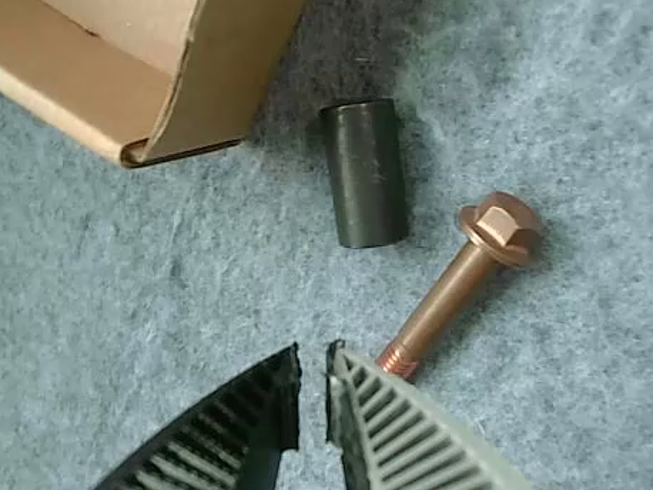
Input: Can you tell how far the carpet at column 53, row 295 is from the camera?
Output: About 21.9 centimeters
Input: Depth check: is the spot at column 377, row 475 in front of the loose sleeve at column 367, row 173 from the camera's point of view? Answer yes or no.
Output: Yes
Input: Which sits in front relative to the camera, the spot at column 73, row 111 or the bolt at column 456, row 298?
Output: The spot at column 73, row 111
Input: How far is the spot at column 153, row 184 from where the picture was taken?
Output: About 19.3 centimeters
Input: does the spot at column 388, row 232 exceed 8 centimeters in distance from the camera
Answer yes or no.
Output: Yes
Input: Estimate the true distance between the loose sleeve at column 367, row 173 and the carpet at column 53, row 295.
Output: About 12.7 centimeters
